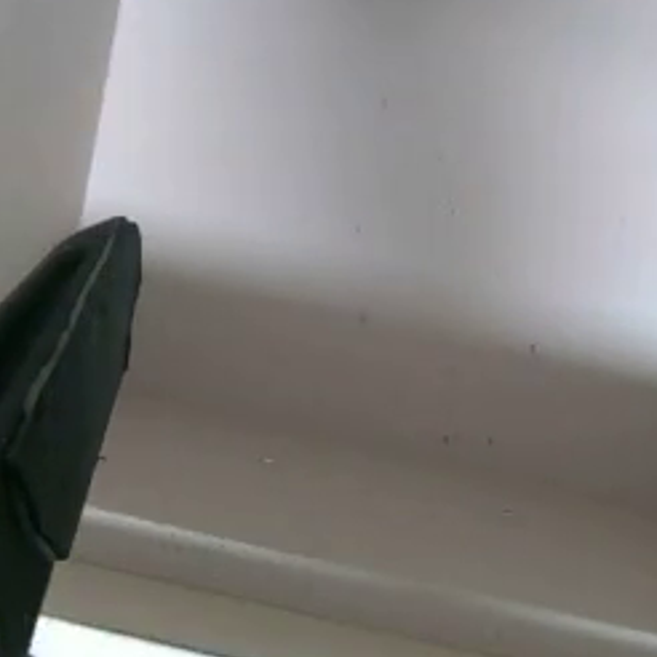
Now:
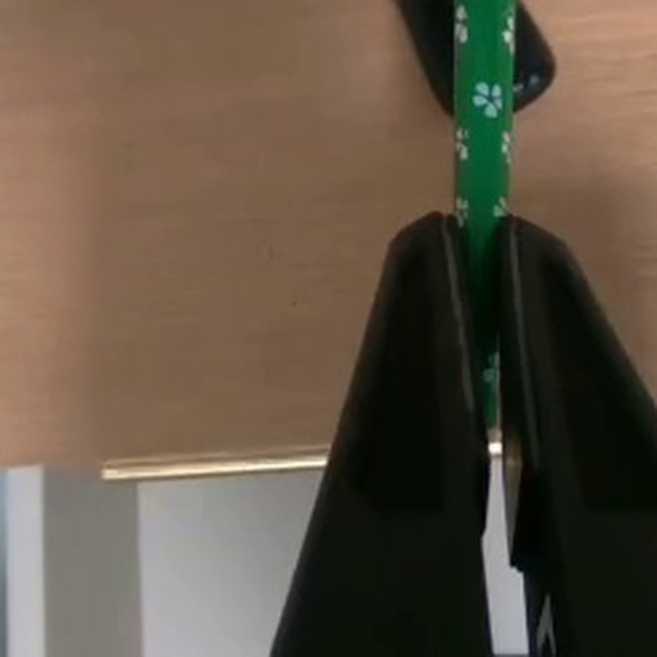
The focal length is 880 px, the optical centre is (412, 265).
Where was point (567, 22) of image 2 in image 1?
out of view
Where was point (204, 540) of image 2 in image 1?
out of view
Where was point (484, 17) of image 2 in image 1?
out of view
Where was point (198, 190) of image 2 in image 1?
out of view
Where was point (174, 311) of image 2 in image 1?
out of view
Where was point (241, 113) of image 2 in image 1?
out of view
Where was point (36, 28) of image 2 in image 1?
out of view
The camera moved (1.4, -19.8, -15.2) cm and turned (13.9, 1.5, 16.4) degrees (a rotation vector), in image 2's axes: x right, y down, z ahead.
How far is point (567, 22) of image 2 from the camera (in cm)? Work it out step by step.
Match in image 1: out of view, so can't triangulate
Estimated depth ~ 18.2 cm
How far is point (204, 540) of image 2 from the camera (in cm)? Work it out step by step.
Match in image 1: out of view, so can't triangulate
Estimated depth ~ 56.0 cm
